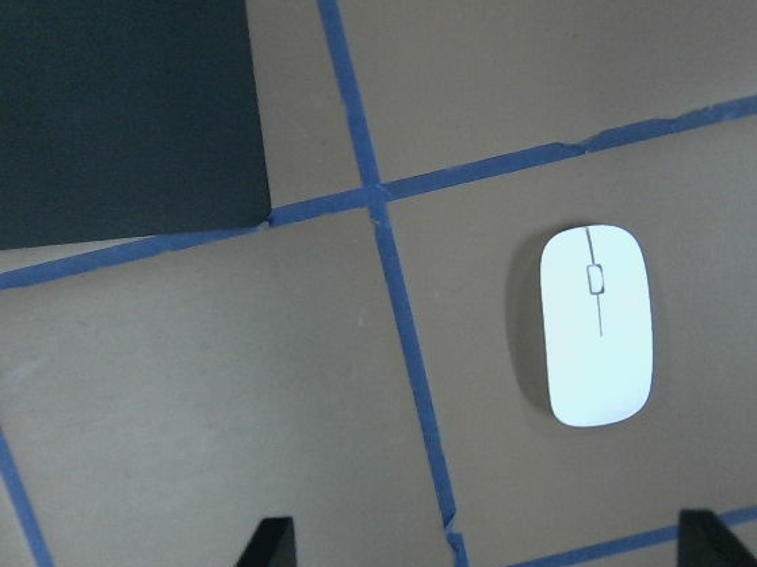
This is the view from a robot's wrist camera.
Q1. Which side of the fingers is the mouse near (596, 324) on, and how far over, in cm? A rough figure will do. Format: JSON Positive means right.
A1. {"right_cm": 7}

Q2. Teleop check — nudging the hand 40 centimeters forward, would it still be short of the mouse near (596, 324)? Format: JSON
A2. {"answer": false}

